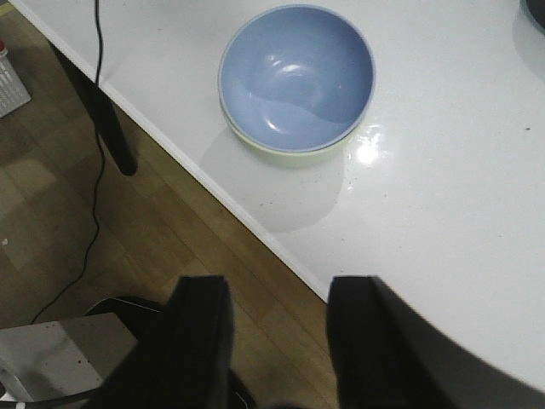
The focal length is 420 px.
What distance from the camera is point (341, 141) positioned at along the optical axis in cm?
34.9

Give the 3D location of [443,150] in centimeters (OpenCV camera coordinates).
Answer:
(17.1, -4.3, 41.5)

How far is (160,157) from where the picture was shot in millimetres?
1253

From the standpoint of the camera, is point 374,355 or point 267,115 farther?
point 267,115

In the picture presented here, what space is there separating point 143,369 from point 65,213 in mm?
1226

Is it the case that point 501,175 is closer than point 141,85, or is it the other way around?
point 501,175

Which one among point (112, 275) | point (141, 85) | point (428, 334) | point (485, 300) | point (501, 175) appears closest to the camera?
point (428, 334)

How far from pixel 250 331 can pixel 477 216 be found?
762 mm

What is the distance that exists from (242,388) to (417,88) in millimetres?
807

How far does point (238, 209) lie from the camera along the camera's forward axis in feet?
1.278

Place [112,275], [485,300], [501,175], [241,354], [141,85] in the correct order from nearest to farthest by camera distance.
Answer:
1. [485,300]
2. [501,175]
3. [141,85]
4. [241,354]
5. [112,275]

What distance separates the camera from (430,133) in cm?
42.4

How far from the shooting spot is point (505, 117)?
0.432 metres

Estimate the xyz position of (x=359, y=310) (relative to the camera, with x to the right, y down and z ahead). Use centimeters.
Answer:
(2.0, 2.6, 9.5)

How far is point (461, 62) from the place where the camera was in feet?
1.530

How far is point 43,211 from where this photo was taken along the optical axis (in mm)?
1179

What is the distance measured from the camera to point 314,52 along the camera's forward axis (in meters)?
0.402

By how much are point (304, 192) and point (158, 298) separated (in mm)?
791

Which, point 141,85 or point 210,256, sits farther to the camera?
point 210,256

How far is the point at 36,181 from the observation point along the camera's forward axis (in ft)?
4.005

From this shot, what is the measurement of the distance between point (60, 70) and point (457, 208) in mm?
1401

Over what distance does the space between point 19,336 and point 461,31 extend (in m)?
0.693

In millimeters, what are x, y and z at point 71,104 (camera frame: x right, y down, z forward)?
(-627, -286, 1340)
